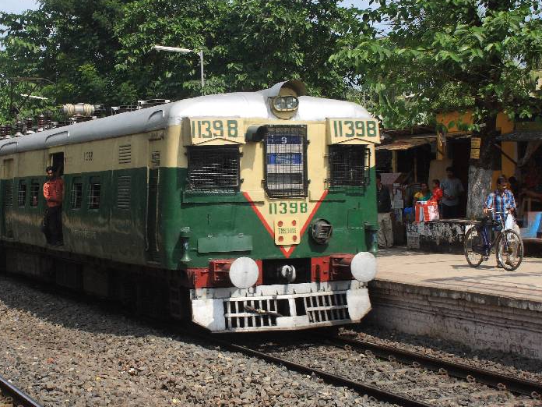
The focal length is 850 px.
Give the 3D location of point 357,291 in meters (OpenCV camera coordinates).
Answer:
(1.12, 1.14, 10.99)

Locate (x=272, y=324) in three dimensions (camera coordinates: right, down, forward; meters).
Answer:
(0.01, 1.49, 10.43)

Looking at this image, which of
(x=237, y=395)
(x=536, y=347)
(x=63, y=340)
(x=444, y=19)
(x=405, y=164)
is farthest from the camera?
(x=405, y=164)

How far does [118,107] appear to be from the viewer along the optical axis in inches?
584

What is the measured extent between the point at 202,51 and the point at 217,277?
20696mm

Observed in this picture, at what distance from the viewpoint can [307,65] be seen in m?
29.6

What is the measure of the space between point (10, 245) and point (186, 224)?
8.17 metres

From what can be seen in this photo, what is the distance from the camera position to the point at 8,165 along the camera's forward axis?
1674 cm

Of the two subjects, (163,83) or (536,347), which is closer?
(536,347)

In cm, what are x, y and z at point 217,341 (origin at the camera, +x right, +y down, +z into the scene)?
(-68, 174, 1068)

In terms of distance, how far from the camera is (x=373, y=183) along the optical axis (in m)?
11.3

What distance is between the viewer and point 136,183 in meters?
11.0

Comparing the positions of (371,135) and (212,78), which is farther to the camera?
(212,78)

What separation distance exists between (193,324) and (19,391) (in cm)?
364

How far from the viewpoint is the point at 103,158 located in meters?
12.2

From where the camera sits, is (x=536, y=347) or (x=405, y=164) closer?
(x=536, y=347)

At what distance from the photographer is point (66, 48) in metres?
36.5

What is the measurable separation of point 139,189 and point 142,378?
9.70 ft

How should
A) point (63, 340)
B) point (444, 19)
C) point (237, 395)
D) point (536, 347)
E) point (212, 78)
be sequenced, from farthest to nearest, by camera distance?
point (212, 78) > point (444, 19) > point (63, 340) > point (536, 347) > point (237, 395)

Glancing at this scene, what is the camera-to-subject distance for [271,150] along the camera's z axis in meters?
10.6

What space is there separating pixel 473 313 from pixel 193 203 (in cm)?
360

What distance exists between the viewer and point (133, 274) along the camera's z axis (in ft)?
39.8

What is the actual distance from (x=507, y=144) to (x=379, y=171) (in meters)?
5.52
